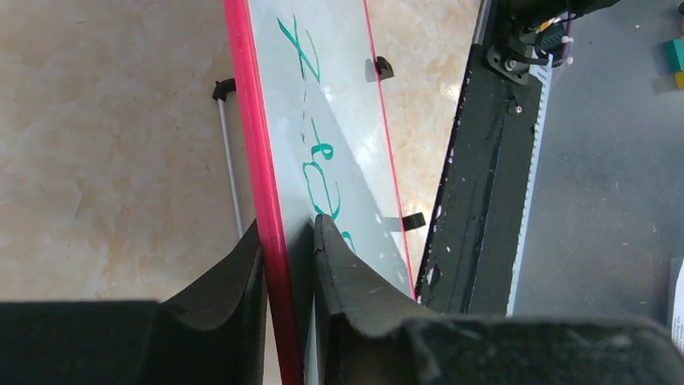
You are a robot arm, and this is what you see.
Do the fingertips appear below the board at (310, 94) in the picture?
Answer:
yes
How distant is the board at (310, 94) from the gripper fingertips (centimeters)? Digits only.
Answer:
5.8
